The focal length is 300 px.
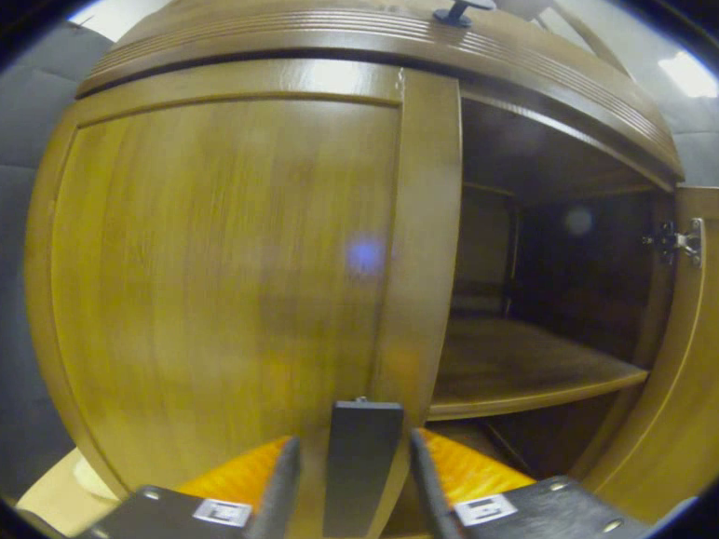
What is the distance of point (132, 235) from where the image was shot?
13.1 centimetres

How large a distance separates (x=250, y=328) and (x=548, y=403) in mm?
226

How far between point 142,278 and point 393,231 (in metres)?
0.141

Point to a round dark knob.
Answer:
(461,2)

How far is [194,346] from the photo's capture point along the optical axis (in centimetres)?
14.2

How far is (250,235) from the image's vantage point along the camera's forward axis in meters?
0.142

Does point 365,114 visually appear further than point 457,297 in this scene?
No

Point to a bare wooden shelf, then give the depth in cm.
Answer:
(522, 376), 21.4 cm

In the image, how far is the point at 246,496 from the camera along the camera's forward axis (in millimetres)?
65

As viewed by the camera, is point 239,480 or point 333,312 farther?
point 333,312

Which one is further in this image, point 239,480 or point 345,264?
point 345,264

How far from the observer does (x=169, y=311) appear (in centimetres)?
13.9

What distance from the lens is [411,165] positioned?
14.5 cm

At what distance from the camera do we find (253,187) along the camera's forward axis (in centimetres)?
14.0

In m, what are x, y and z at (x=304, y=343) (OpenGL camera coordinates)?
(-0.029, -0.045, -0.151)

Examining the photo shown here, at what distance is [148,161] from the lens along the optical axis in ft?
0.419

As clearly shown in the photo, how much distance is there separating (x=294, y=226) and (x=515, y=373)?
0.226 meters

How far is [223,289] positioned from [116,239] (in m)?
0.078

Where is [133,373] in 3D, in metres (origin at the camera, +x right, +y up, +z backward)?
(-0.143, -0.073, -0.138)
